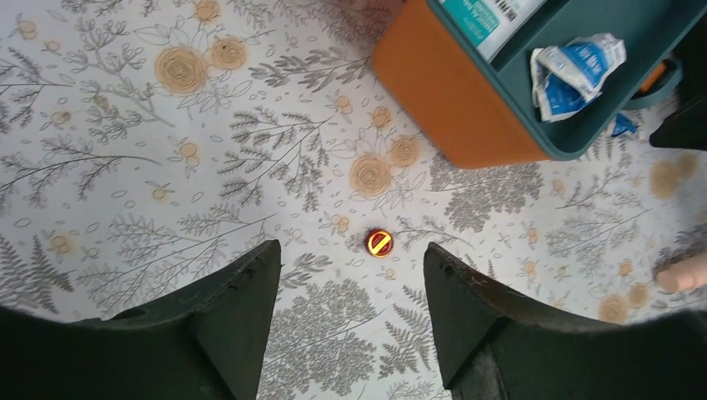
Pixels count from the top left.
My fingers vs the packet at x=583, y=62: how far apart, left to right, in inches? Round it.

For the packet at x=583, y=62: 6 inches right.

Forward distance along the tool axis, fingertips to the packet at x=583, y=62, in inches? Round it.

The packet at x=583, y=62 is 6 inches ahead.

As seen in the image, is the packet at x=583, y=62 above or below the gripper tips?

In the image, the packet at x=583, y=62 is above the gripper tips.

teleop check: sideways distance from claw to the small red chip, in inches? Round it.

Probably 1 inch right.

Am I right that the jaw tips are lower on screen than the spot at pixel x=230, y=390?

No.

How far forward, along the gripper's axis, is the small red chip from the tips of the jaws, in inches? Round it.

4 inches from the fingertips.

